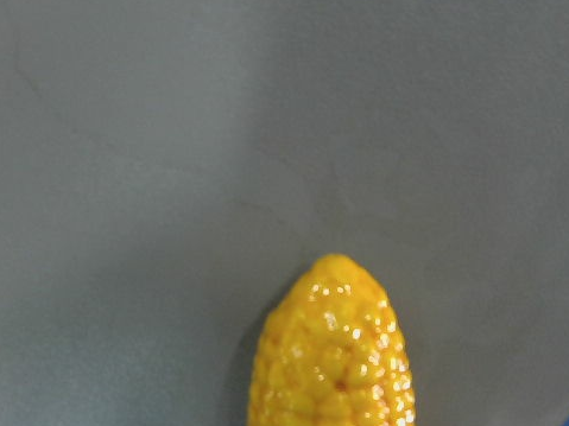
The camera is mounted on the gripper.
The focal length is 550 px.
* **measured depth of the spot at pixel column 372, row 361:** 12.7 cm
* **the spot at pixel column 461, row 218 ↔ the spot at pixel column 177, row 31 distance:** 8.2 cm
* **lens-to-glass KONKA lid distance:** no glass KONKA lid visible
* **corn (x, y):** column 332, row 395
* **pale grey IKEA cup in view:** no
